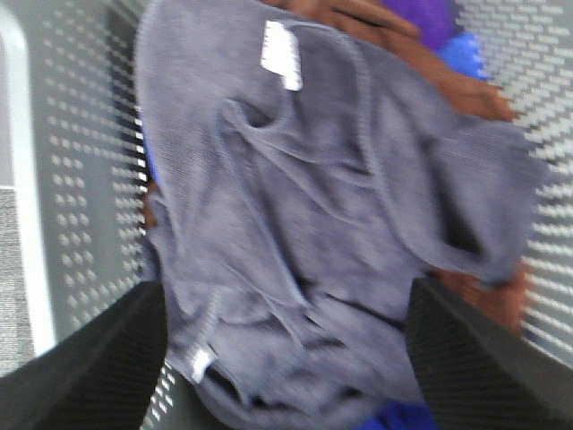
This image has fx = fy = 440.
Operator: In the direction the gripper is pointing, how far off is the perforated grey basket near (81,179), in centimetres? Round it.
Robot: About 14cm
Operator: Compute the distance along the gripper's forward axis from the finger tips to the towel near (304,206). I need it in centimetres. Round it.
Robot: About 16cm
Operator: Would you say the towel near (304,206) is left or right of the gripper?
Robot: Right
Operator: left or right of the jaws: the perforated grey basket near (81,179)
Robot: Left
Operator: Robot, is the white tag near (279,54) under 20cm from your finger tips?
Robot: Yes
